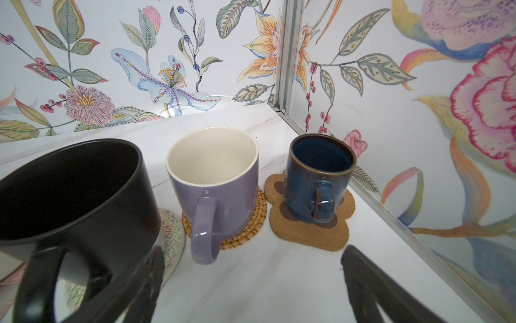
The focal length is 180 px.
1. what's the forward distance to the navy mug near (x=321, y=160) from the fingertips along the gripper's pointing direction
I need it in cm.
12.3 centimeters
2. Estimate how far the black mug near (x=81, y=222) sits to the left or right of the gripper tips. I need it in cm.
left by 9.2 centimeters
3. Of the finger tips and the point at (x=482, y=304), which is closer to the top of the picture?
the finger tips
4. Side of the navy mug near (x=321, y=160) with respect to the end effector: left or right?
right
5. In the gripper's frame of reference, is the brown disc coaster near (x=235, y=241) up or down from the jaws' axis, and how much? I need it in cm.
down by 8.2 centimeters
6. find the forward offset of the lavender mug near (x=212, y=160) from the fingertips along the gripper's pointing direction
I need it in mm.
131 millimeters
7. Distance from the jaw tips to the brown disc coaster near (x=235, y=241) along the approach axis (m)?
0.074 meters
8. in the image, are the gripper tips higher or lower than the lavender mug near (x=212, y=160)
lower
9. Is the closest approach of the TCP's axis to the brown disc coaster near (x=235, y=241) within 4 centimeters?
no
